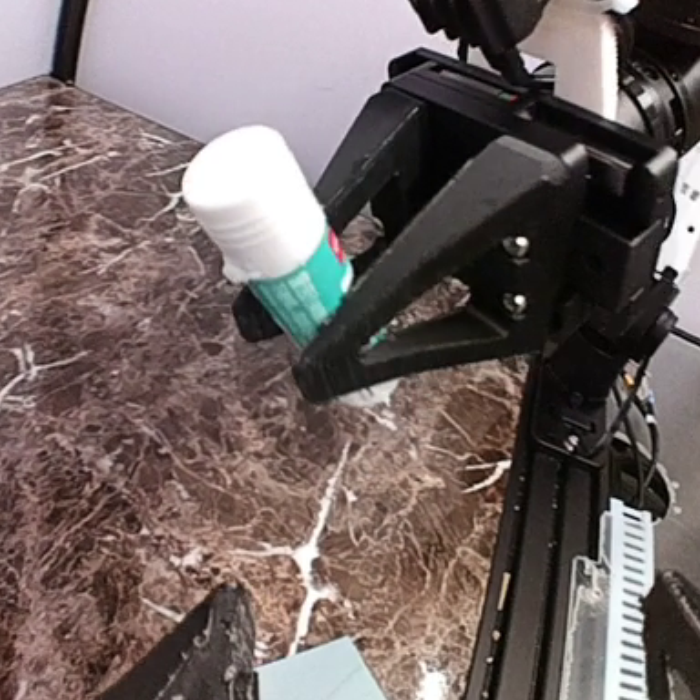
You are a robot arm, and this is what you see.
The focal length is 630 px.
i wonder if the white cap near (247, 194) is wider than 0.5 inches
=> yes
